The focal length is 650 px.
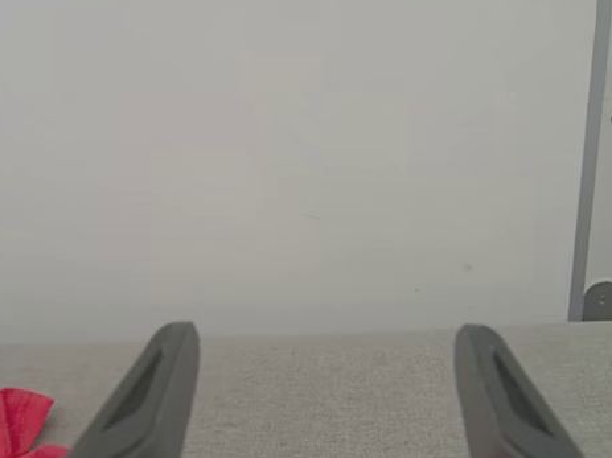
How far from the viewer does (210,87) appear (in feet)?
1.933

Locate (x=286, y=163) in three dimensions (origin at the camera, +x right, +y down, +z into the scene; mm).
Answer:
(-18, -61, 610)

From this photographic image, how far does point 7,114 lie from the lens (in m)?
0.612

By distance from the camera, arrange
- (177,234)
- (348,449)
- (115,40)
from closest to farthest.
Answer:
(348,449) < (115,40) < (177,234)

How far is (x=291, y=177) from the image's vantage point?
24.20 inches

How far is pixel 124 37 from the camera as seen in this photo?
0.579 meters

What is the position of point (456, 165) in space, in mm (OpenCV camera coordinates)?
(138, -58, 598)

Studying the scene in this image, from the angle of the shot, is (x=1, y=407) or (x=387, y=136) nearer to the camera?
(x=1, y=407)

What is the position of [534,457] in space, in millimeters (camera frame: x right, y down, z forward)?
(28, 28, 78)

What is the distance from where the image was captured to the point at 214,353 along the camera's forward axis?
1.493 feet

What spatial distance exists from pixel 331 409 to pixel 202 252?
1.045 ft

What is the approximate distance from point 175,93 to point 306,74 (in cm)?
11.8

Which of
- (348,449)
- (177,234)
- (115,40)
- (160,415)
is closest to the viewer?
(160,415)

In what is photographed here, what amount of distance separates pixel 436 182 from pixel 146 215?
0.281 m

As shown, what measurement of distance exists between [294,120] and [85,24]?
0.643 ft

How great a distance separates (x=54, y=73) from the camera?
0.596m

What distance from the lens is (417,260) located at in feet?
2.095

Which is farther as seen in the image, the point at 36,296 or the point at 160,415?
the point at 36,296

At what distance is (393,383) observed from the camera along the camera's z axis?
391mm

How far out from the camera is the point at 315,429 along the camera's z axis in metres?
0.352

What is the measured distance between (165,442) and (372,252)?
0.561 meters

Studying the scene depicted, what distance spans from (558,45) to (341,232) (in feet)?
0.820
